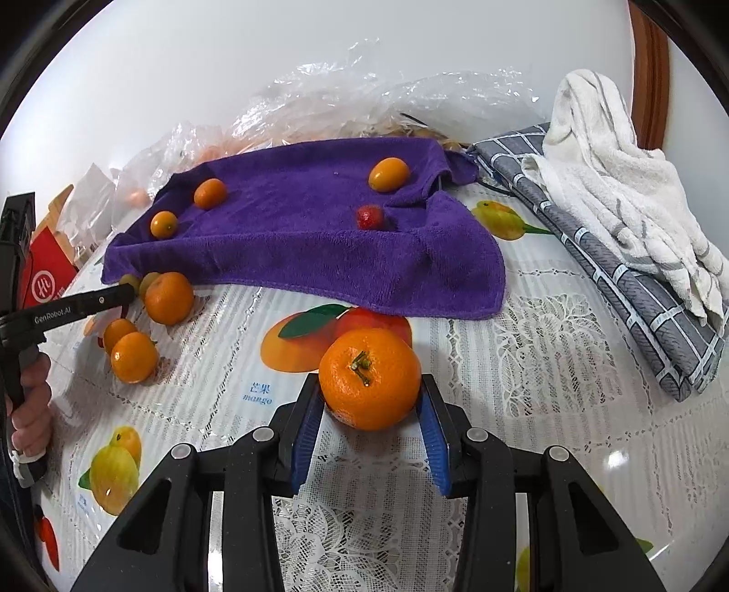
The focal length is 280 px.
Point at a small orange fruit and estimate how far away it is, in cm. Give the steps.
Location: (368, 370)
Edge pixels: (370, 328), (370, 430)
Size in the image = 430 - 328 = 102 px
True size ~ 3.9 cm
Depth = focal length * true size / size in the image = 280 * 3.9 / 102 = 10.7 cm
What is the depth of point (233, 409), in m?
0.13
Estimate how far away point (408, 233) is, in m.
0.14
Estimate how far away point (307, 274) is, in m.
0.17
